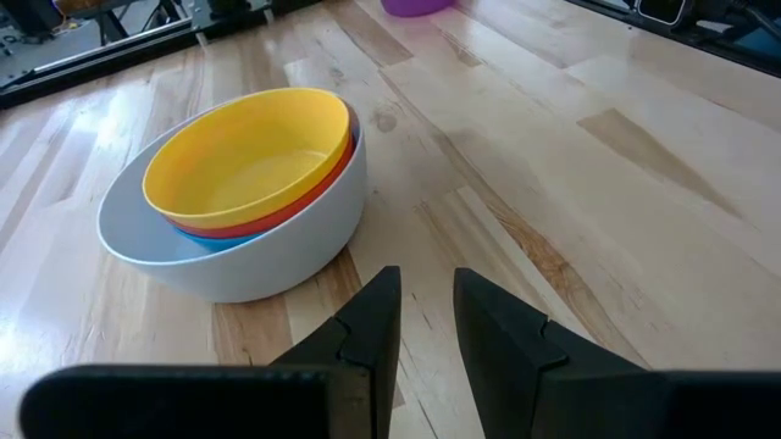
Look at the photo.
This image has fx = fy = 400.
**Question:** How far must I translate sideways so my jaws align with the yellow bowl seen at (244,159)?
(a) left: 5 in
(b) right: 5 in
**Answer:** a

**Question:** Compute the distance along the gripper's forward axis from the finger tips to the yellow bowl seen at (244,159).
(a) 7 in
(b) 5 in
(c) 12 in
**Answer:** a

